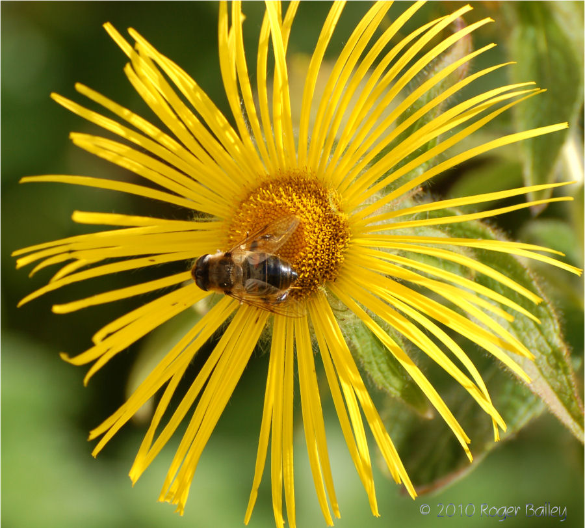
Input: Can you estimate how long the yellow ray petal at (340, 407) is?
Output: 3.0 cm
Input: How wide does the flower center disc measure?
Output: 1.7 cm
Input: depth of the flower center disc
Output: 13.2 cm
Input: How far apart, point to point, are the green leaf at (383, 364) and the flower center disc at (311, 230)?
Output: 2.3 cm
